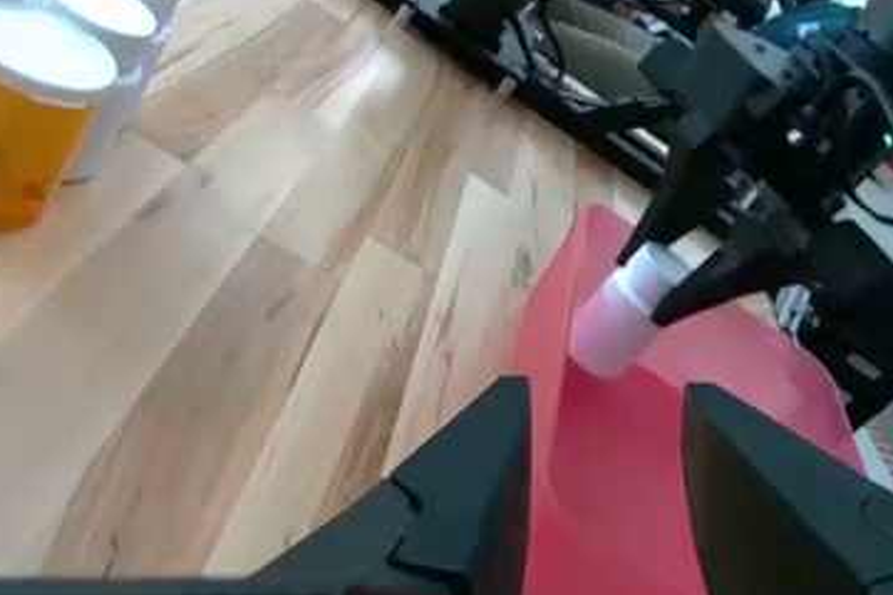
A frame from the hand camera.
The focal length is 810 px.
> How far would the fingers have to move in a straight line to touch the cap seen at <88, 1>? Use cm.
28.1
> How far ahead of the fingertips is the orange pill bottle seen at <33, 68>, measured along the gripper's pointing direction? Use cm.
16.2
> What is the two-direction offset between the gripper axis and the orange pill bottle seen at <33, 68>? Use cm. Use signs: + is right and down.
(-17.2, -3.4)
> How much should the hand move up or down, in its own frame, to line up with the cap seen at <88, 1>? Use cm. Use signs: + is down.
-5.4
